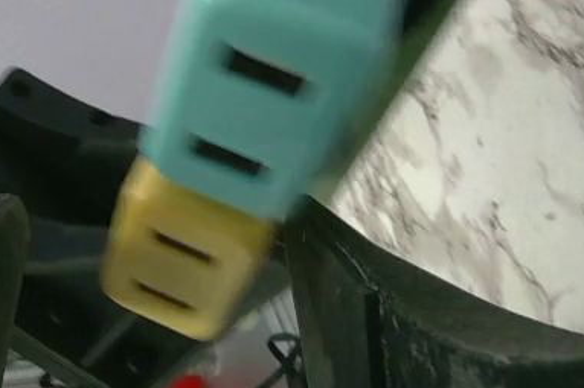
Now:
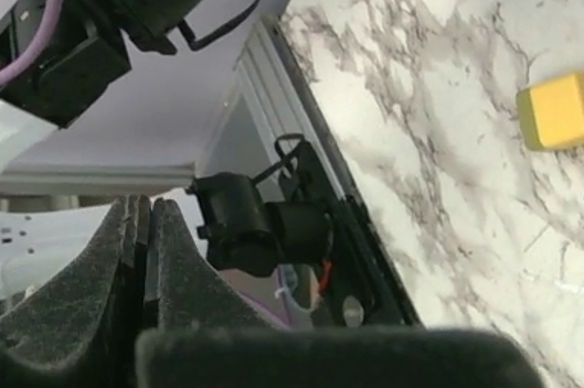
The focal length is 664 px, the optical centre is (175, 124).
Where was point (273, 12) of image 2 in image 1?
hidden
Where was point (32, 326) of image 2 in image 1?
on the gripper
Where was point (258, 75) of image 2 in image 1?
hidden
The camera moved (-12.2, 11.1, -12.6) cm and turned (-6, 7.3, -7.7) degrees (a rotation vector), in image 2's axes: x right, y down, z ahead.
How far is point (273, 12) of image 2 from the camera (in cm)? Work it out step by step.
Match in image 1: hidden, so can't triangulate
Depth by eye: about 81.2 cm
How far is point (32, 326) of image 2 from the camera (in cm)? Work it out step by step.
Match in image 1: it moves with the camera, so can't triangulate
Depth by eye: about 7.5 cm
